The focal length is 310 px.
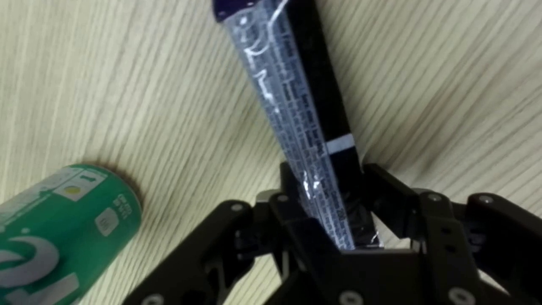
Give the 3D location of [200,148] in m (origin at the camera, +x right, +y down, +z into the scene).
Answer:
(-0.040, 0.000, 0.170)

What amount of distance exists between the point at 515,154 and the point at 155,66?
18.5 cm

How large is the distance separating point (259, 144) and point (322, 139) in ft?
0.135

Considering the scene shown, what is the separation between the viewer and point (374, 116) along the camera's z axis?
0.503 feet

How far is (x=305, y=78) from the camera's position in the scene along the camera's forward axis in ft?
0.413

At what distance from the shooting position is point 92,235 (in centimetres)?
14.3

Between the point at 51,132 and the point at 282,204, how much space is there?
5.65 inches

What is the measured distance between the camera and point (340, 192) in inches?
5.83

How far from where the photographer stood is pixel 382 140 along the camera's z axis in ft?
0.517

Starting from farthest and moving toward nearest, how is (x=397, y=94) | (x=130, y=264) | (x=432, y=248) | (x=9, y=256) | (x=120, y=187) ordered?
(x=130, y=264) > (x=120, y=187) > (x=397, y=94) > (x=9, y=256) > (x=432, y=248)

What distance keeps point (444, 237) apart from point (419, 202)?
0.103ft

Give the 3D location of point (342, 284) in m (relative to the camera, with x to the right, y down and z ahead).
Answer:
(0.016, 0.032, 0.073)

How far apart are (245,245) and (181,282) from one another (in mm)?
35

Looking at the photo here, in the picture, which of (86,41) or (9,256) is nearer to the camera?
(9,256)

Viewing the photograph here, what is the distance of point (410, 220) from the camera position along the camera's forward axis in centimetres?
12.8

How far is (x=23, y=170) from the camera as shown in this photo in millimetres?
187

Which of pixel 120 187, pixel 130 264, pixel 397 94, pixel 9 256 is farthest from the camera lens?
pixel 130 264

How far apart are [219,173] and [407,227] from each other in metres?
0.099

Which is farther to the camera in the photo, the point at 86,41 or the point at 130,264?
the point at 130,264

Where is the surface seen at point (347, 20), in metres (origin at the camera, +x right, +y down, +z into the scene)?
(0.033, -0.057, 0.138)

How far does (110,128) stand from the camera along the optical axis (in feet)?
0.557

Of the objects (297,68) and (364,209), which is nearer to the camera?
(297,68)

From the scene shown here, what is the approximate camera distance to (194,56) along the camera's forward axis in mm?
150
